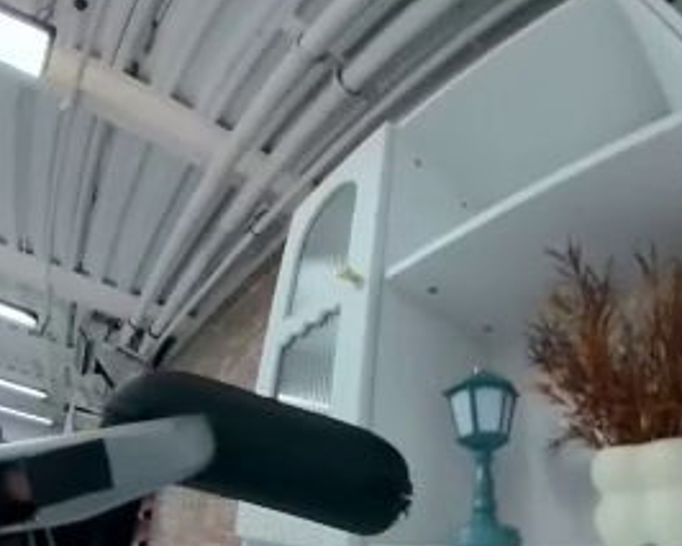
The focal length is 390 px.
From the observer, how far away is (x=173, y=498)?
70.71 inches

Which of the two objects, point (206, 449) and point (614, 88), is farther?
point (614, 88)

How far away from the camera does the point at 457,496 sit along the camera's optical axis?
1.291ft

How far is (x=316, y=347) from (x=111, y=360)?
3582 mm

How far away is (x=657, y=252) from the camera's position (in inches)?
13.54

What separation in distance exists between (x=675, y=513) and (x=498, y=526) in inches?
6.16

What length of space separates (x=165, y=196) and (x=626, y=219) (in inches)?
92.90

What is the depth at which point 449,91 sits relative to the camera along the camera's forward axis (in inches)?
23.29

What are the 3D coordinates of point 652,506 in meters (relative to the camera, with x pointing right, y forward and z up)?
(0.223, 0.186, -0.156)

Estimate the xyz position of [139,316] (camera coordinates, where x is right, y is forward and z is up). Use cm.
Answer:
(-140.6, 262.4, -24.9)

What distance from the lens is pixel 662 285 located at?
25.0 cm

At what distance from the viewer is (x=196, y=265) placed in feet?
6.906

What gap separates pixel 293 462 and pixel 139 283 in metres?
3.286

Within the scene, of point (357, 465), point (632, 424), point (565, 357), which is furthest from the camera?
point (565, 357)

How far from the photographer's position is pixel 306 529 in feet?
1.156

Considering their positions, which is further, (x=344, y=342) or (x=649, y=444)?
(x=344, y=342)

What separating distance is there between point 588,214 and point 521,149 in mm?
341

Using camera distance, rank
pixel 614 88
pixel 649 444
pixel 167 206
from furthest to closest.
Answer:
pixel 167 206 > pixel 614 88 > pixel 649 444

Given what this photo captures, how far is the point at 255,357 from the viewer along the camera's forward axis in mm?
1577

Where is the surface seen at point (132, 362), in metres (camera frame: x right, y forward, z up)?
(-1.938, 3.366, -0.732)

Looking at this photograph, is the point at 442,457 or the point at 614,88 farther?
the point at 614,88

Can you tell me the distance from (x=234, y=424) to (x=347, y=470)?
59 millimetres

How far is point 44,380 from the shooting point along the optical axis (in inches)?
150.51
